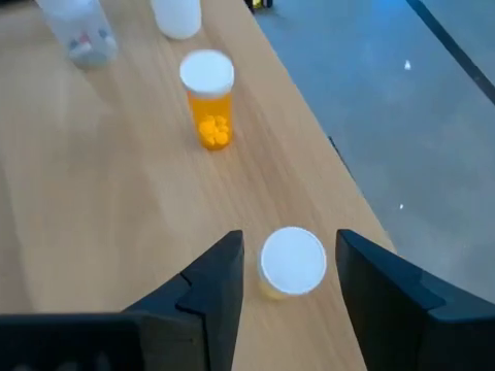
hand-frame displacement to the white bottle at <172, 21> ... Left by 7.5 cm / up by 8.3 cm / forward by 16.5 cm.
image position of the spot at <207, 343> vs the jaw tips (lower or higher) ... Lower.
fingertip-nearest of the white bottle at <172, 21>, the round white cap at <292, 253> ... The round white cap.
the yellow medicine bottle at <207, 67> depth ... 16.4 cm.
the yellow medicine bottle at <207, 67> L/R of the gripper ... Left.
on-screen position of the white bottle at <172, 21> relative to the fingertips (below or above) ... Above.
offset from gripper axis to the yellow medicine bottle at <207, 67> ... Left by 3.8 cm / up by 5.3 cm.
